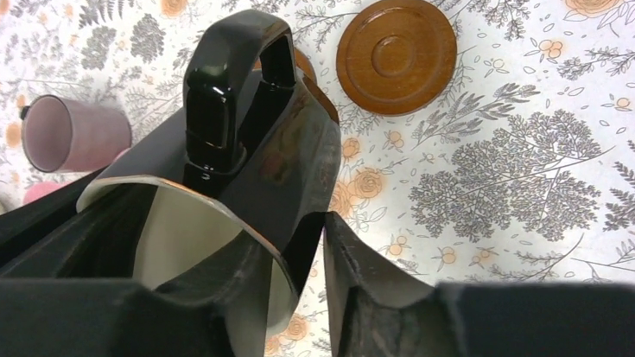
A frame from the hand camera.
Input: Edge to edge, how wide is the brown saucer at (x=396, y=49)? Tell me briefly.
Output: I'd estimate 10.7 cm.
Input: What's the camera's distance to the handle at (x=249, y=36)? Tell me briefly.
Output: It's 9.5 cm away.
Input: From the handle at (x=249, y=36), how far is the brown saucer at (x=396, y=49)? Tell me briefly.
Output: Roughly 28.2 cm.
